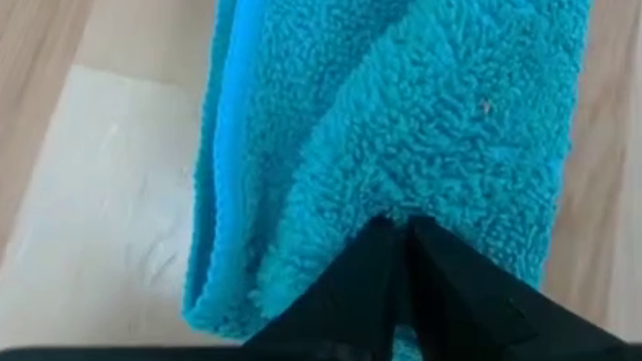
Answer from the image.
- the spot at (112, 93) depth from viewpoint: 12 centimeters
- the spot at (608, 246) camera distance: 11 centimeters
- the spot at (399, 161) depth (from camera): 11 centimeters
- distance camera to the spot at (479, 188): 10 centimeters
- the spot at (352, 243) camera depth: 9 centimeters
